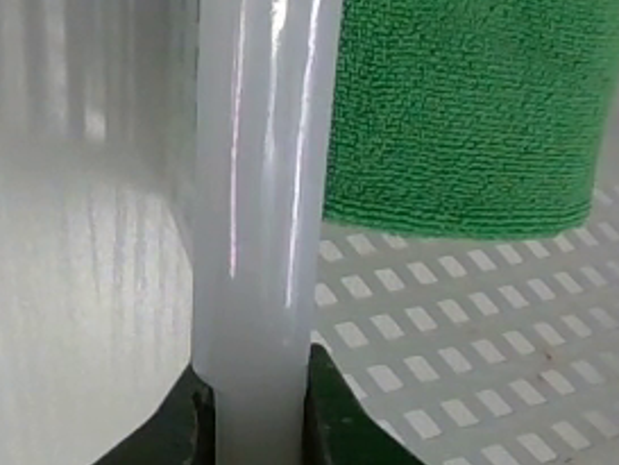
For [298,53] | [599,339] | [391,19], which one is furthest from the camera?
[599,339]

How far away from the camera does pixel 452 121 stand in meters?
0.161

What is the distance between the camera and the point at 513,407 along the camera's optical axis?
19.1 centimetres

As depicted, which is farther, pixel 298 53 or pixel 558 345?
pixel 558 345

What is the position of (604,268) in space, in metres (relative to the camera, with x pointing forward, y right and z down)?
(0.236, 0.078, 0.009)

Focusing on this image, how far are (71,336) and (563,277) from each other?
0.416 feet

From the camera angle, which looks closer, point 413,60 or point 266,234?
point 266,234

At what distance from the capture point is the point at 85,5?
18.4 cm

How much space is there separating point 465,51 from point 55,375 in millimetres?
128

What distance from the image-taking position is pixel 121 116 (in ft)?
0.651

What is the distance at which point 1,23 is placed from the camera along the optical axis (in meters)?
0.176

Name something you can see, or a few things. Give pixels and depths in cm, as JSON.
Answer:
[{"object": "white basket", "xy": [275, 44], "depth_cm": 9.4}]

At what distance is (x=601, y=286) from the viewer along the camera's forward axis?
230 millimetres

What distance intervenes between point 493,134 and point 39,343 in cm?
11.9

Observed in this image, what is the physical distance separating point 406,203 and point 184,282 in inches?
3.21

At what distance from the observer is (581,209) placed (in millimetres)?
189

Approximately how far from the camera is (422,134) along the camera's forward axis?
16.1 cm

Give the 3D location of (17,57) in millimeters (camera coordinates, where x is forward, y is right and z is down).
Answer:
(180, -61, -37)
